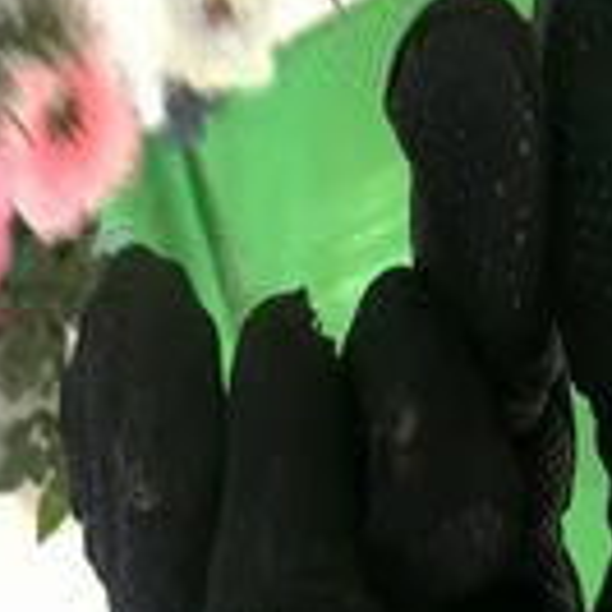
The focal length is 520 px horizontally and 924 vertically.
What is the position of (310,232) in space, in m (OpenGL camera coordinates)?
(0.015, 0.109, -1.377)

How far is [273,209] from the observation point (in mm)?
1385

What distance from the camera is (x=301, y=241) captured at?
1386 millimetres

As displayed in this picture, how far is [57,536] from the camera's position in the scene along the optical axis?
313.6 centimetres

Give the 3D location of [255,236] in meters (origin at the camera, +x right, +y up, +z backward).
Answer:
(-0.131, 0.104, -1.408)

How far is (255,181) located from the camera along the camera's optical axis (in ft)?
4.52

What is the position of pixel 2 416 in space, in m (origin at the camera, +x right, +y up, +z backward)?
(-1.597, -0.329, -2.914)

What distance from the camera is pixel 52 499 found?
2.97 meters

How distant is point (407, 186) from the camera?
4.258ft

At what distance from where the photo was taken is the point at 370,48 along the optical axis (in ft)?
4.10

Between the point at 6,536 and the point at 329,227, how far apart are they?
7.724 ft

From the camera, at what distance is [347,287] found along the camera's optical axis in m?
1.38

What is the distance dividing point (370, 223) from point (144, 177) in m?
0.59

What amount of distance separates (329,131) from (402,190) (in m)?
0.20

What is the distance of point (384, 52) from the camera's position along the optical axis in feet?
4.08
